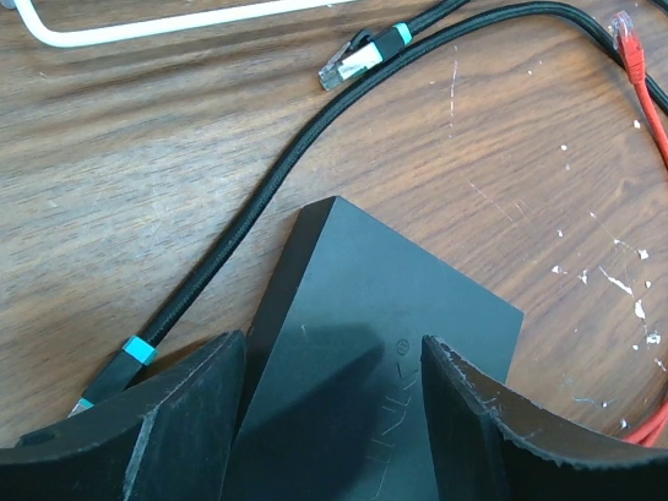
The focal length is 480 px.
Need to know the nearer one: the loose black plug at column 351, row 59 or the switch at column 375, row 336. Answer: The switch.
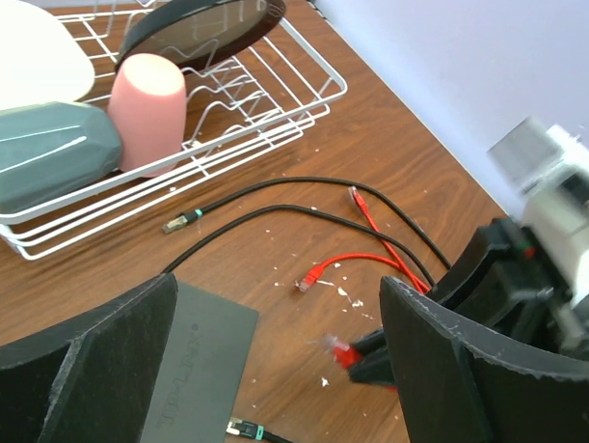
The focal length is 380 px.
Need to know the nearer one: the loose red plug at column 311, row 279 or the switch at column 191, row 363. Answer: The switch.
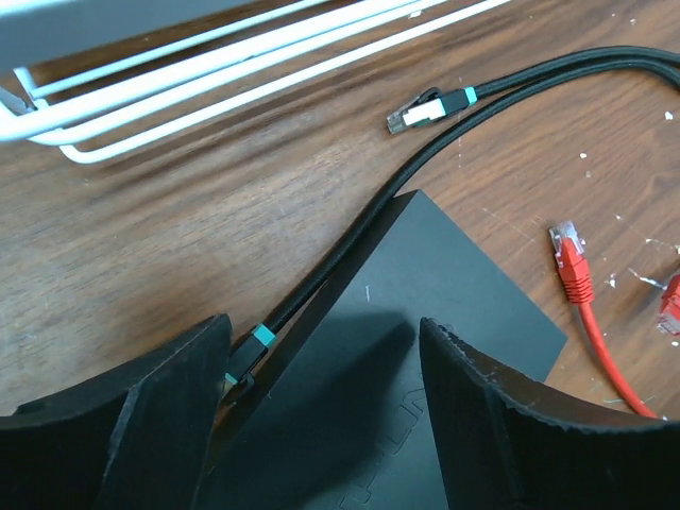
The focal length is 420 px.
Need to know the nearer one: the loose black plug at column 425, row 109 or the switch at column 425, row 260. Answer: The switch.
